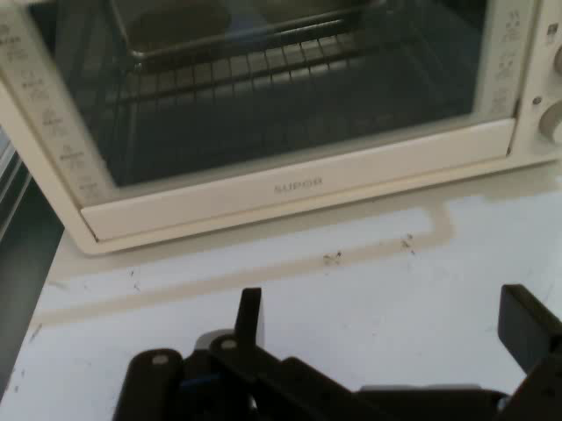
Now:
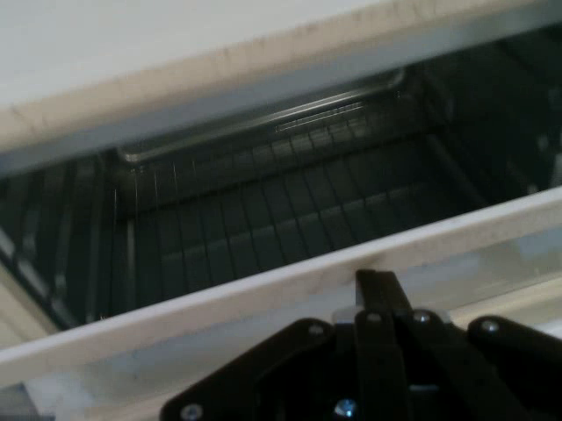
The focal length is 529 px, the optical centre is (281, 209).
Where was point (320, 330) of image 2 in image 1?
on the gripper
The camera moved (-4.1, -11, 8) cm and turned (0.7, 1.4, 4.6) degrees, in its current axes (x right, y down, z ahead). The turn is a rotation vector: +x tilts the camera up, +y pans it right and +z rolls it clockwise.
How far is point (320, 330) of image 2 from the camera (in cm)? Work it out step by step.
Same point in image 1: it moves with the camera, so can't triangulate
Depth ≈ 13.2 cm
